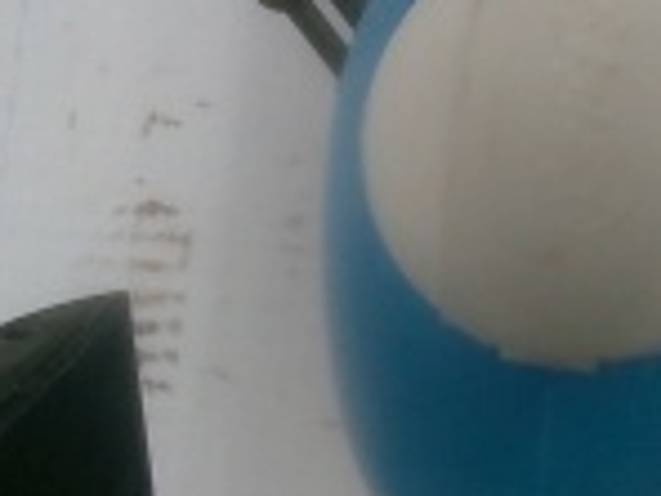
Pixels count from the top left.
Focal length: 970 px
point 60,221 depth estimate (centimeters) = 38.9
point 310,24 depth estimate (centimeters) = 16.4
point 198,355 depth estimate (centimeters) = 37.4
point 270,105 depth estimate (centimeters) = 37.5
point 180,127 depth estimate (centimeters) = 38.1
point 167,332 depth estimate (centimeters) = 37.7
